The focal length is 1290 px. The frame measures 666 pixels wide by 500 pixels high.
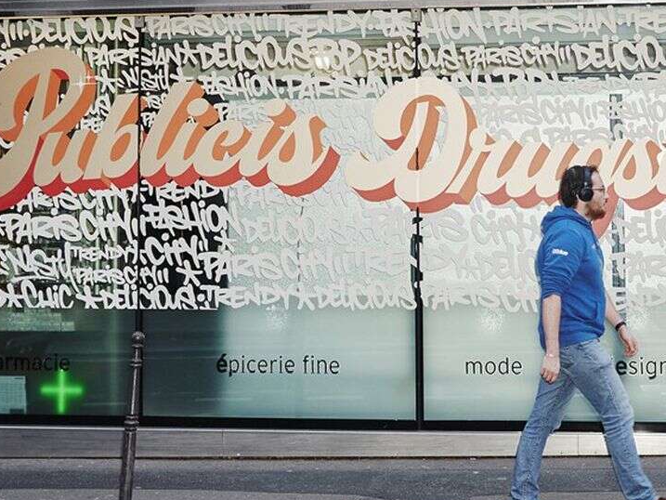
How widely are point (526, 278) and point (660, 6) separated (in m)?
2.32

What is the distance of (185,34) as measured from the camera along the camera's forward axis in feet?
34.2

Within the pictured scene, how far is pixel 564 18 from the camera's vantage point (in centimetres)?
985

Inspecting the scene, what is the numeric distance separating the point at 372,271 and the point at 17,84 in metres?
3.29

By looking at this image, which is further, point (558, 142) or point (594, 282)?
point (558, 142)

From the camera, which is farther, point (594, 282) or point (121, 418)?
point (121, 418)

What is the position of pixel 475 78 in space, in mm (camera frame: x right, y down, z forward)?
(1105, -1334, 10002)

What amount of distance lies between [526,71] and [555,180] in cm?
88

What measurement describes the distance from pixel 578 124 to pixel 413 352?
2186 mm

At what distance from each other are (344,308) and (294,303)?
0.40 metres

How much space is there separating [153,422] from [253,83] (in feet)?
9.28

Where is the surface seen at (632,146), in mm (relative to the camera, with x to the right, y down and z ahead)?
(2292, -795, 9780)

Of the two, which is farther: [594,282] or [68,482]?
[68,482]

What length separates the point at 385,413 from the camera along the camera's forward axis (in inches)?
399

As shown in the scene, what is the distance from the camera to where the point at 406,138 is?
33.1ft

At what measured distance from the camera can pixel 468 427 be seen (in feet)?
32.6

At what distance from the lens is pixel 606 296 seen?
7405 mm

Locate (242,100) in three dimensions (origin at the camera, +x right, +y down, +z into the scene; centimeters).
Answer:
(-72, -119, 1036)

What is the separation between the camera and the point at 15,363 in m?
10.7

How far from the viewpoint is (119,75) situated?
10.5 m

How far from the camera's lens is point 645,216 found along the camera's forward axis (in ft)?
32.0
